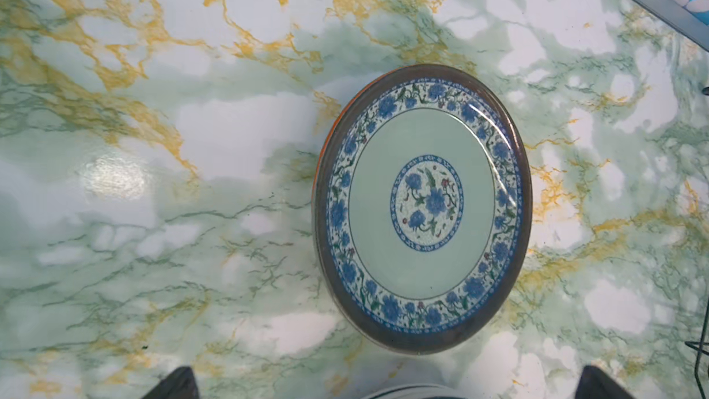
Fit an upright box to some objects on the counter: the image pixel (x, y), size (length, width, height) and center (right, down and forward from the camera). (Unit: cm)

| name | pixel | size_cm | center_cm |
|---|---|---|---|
| blue floral plate | [422, 217] | [14.9, 14.3, 4.4] | [4.3, 0.2, 23.7] |

